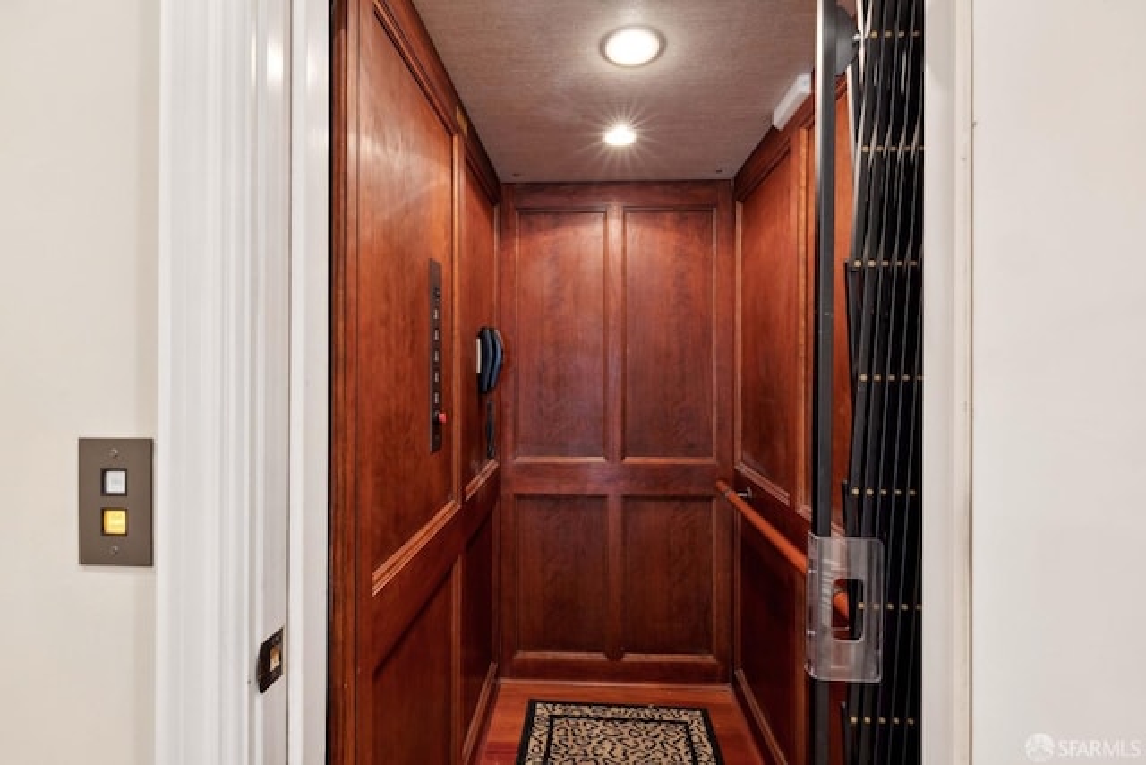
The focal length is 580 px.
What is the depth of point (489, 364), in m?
2.291
